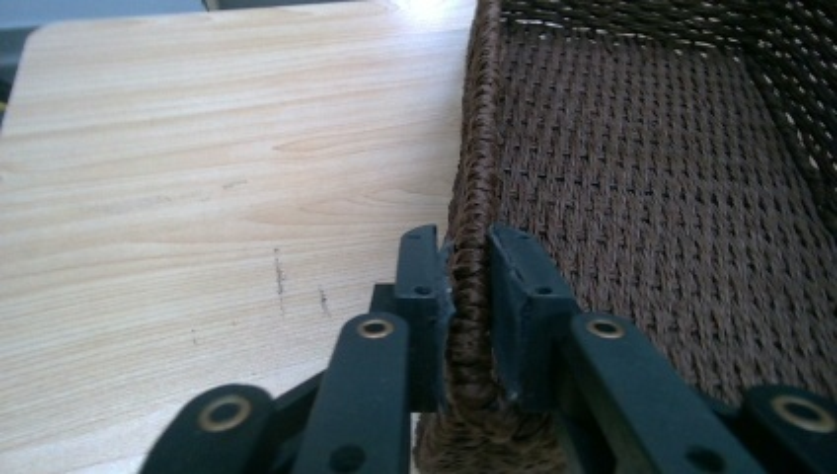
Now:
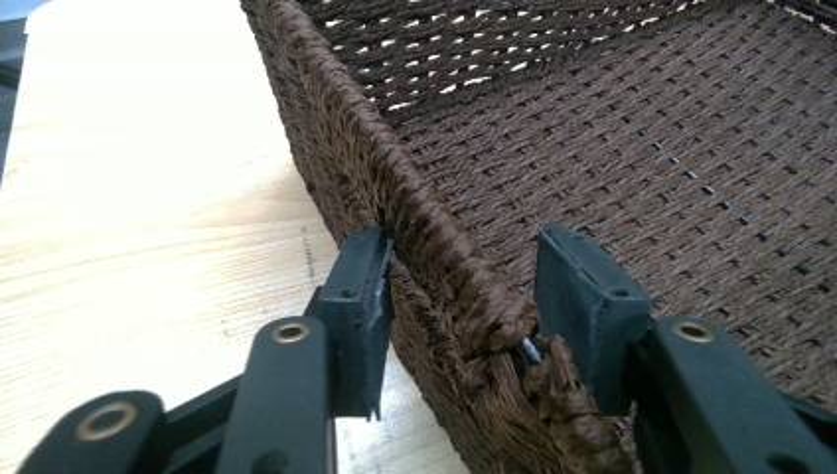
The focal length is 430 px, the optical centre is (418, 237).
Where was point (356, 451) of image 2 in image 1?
hidden
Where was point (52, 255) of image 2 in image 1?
[29, 261]
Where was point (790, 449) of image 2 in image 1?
on the gripper
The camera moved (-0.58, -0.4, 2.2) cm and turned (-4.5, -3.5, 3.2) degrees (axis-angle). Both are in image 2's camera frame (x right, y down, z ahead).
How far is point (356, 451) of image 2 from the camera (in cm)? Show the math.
In image 1: hidden, so can't triangulate
Depth ≈ 17.0 cm
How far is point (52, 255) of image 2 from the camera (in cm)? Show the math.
In image 1: (29, 261)
Lens distortion: small
Corrected for the turn = (29, 261) rotated by (4.5, 3.5, -3.2) degrees = (76, 247)
Disparity in x = 76 - 52 = 24 px
Pixels from centre = 76 - 418 = -342 px
Depth = (focal length · move right - pixels from centre · move ahead) / disparity = (430 · (-0.58) - (-342) · 2.2) / 24 = (-249.4 - (-752.4)) / 24 = 503 / 24 = 21.0 cm
